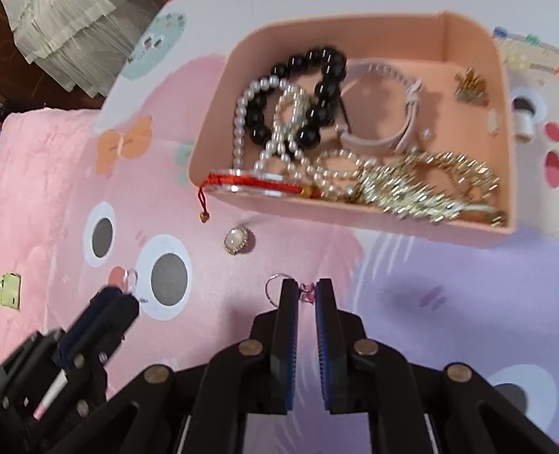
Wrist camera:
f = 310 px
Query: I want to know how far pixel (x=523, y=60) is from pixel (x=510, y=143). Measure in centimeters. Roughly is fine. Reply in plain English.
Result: The straight-line distance between pixel (x=523, y=60) and pixel (x=510, y=143) is 12 cm.
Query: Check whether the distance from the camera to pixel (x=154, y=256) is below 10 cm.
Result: no
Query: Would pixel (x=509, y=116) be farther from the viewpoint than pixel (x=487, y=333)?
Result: no
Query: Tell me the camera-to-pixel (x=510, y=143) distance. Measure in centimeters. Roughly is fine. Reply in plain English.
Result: The z-distance from the camera to pixel (x=510, y=143) is 10 cm.
